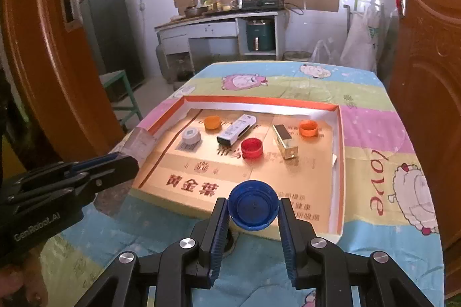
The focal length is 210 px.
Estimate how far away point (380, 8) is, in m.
1.351
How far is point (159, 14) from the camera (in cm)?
197.9
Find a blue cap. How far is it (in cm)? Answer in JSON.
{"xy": [254, 202], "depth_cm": 12.3}
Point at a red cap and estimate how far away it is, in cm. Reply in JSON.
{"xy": [252, 146], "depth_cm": 28.9}
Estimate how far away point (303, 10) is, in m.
1.594
